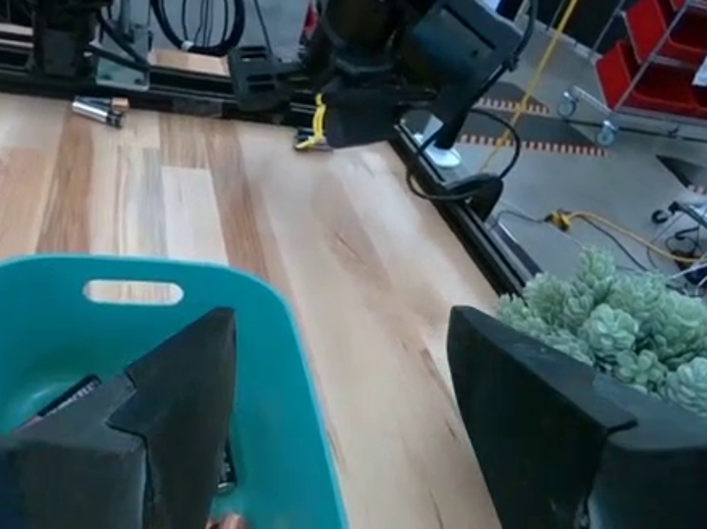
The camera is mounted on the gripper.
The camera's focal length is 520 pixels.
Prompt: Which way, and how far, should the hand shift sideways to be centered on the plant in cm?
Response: Right 13.2 centimetres.

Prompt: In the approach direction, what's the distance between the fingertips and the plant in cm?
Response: 9.5 centimetres.

